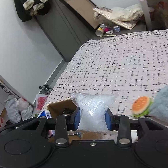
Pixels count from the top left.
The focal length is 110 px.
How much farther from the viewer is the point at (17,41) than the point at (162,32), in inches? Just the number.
29.6

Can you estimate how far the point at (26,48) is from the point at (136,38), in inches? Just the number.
52.6

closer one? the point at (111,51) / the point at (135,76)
point at (135,76)

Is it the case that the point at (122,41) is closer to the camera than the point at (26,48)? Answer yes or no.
Yes

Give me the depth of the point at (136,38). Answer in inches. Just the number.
18.8

